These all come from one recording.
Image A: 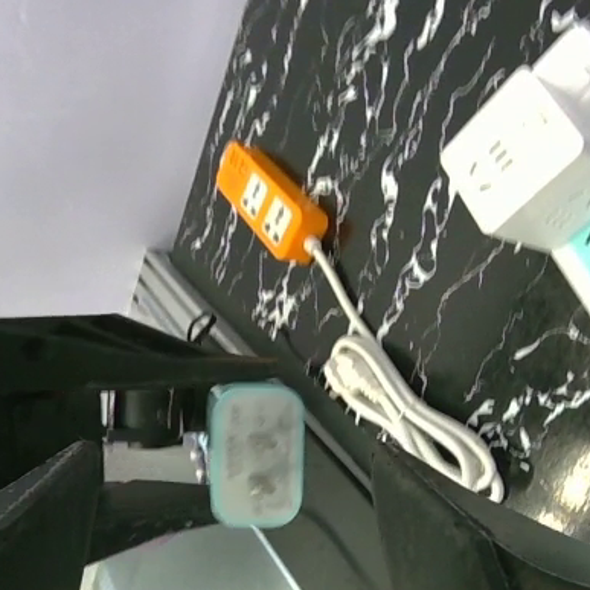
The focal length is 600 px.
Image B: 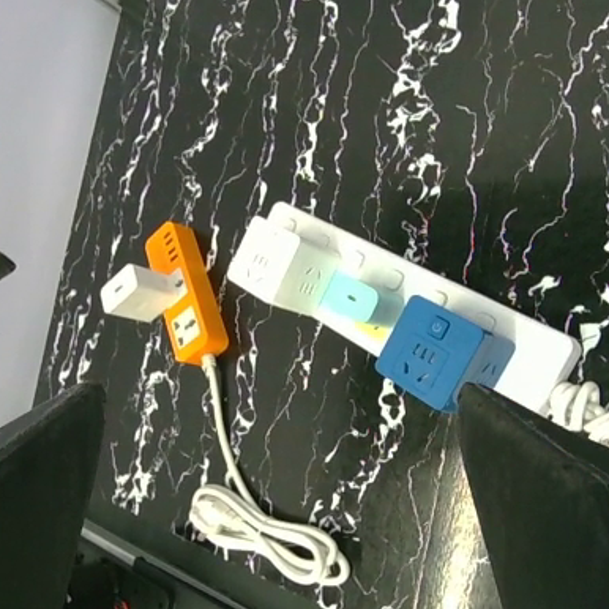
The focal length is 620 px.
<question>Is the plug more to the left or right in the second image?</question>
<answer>right</answer>
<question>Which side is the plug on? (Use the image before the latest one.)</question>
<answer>right</answer>
